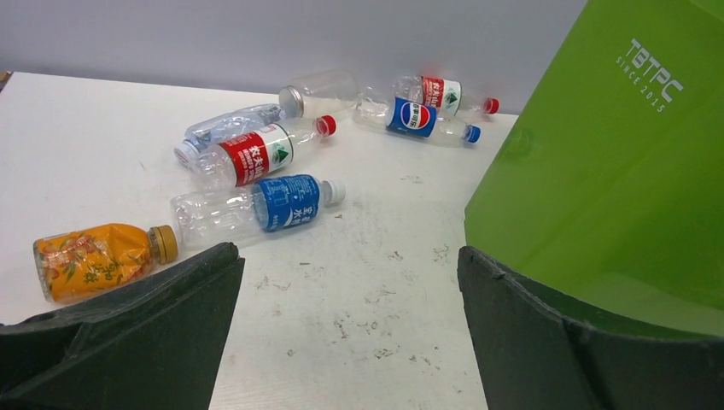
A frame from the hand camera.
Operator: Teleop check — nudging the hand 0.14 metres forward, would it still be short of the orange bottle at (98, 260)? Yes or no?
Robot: No.
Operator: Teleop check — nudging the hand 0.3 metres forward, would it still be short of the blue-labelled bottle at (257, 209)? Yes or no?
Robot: No.
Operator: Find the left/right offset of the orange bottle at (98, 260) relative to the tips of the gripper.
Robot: Left 0.245 metres.
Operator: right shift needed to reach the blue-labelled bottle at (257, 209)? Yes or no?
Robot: No.
